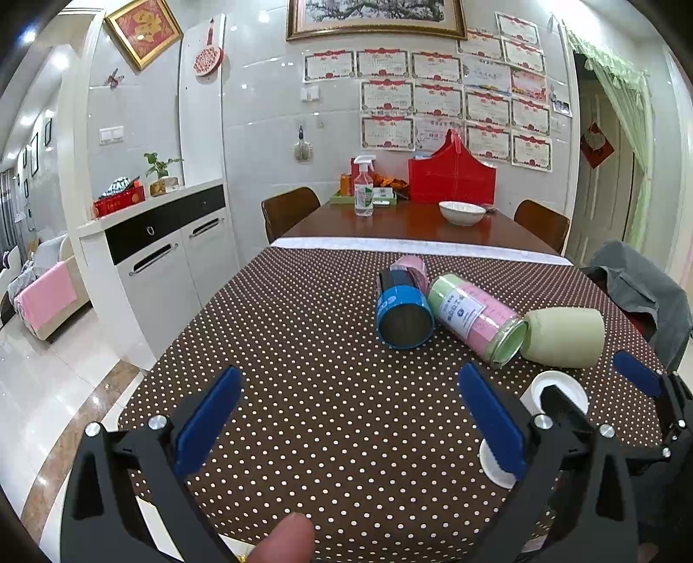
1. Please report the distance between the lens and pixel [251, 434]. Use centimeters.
21.4 cm.
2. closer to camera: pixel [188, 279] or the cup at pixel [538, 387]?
The cup at pixel [538, 387].
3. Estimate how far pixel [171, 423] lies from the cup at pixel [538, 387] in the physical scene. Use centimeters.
21.2 cm.
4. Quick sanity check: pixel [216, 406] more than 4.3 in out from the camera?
No.
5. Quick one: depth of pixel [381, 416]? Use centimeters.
23.6 cm.
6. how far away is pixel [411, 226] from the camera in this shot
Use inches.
31.5 in.
